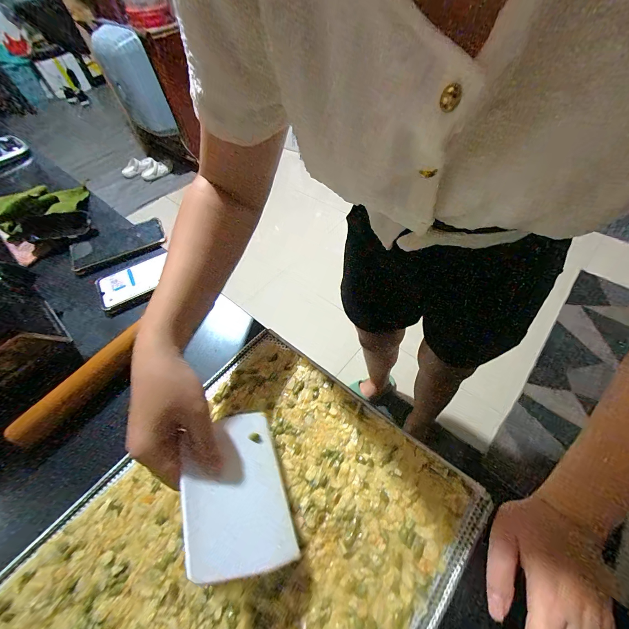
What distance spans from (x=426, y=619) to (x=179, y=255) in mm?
402

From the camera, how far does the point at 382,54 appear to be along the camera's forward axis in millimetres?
164

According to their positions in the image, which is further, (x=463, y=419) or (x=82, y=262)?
(x=463, y=419)

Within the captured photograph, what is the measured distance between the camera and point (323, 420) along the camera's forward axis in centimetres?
34.0

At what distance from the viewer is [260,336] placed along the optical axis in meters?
0.41

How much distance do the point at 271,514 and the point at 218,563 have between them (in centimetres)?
5.4

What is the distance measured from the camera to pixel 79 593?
26.4 centimetres

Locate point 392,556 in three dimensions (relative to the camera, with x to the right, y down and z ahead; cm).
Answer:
(7.2, 22.3, 26.7)

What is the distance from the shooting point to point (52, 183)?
3.371ft

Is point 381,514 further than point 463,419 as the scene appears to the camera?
No

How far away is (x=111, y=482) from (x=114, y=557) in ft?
0.23

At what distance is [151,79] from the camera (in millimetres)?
1710

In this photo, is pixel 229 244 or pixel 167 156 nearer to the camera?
pixel 229 244

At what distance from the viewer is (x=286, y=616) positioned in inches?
9.83

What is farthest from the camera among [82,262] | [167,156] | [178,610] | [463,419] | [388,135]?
[167,156]

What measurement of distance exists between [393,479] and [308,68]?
0.37 m

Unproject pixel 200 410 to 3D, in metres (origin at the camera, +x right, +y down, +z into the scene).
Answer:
(-0.101, 0.085, 0.255)

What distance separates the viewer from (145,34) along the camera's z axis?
149.4 centimetres

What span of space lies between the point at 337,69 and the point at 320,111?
3.2 centimetres

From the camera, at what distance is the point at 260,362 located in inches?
15.28

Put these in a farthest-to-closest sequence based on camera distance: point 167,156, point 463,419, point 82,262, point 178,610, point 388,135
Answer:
point 167,156
point 463,419
point 82,262
point 178,610
point 388,135

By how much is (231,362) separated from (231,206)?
0.650ft

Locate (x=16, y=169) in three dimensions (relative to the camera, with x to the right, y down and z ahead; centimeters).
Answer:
(-81.6, -39.6, 79.3)
